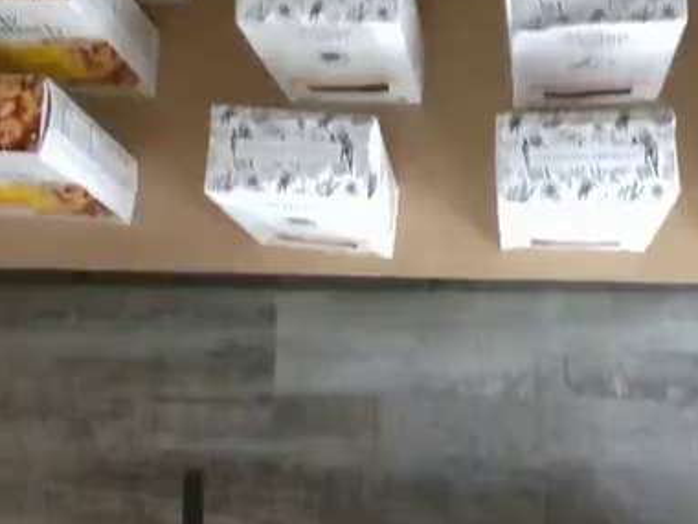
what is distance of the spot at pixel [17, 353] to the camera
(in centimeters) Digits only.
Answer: 105.2
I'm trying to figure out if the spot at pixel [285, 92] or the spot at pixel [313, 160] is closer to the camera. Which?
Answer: spot at pixel [313, 160]
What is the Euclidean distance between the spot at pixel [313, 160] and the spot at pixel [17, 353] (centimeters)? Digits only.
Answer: 42.6
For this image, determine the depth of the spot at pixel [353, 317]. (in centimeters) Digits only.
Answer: 101.4
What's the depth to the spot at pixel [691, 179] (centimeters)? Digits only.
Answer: 92.5
